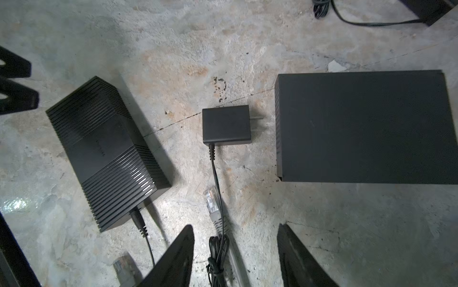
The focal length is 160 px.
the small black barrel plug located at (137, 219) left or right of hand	left
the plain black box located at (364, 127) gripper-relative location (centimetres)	right 12.3, then up 3.0, then forward 7.9
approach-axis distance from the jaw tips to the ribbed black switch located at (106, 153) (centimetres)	8.1
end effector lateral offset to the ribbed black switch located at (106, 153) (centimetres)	left 13.0
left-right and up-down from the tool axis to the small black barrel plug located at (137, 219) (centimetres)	left 9.6, then down 5.0
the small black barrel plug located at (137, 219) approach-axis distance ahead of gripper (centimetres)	4.9
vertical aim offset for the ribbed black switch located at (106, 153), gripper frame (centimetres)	up 0.3
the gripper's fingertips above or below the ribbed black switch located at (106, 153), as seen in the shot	below
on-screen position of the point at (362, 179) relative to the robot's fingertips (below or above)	above
